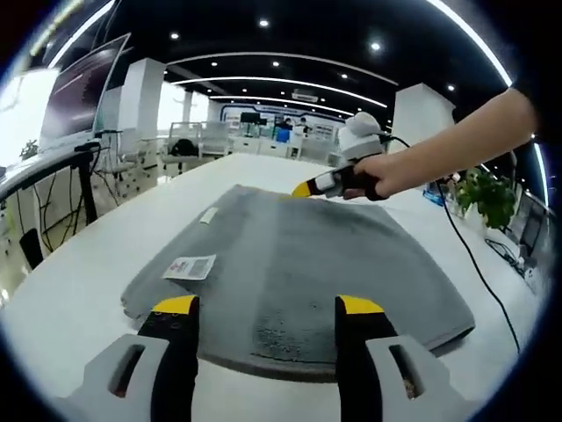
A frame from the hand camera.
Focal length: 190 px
the white care label seen at 190,266 depth ... 14 centimeters
the gray towel seen at 299,264 / the white care label seen at 190,266 distance ... 11 centimeters
point 427,172 / point 299,209 distance ... 23 centimeters
distance from point 127,217 to point 351,262 ... 33 centimeters
the gray towel seen at 299,264 camera distance ... 20 centimeters
point 264,121 or point 127,217 in front ... Point 127,217
point 351,262 depth (from camera) ... 21 centimeters
which farther point 427,172 vs point 241,356 ... Point 427,172
